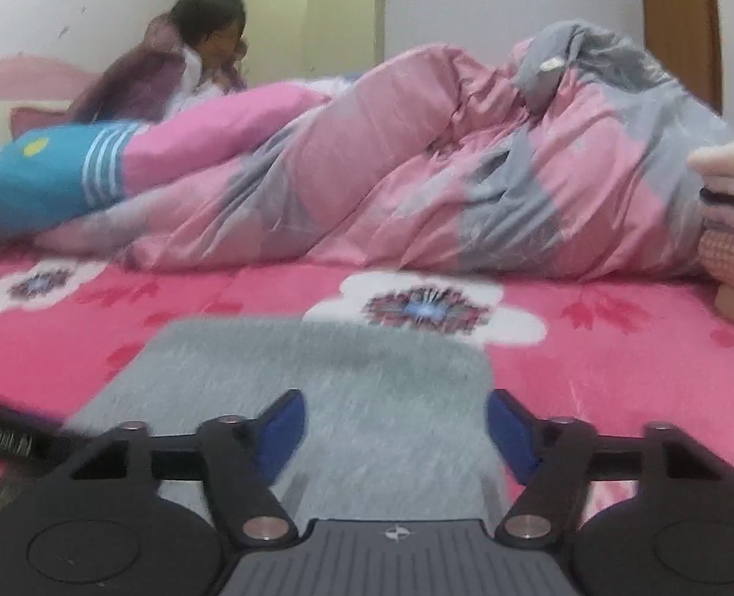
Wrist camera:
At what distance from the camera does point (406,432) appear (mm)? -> 202
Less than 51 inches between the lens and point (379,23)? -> No
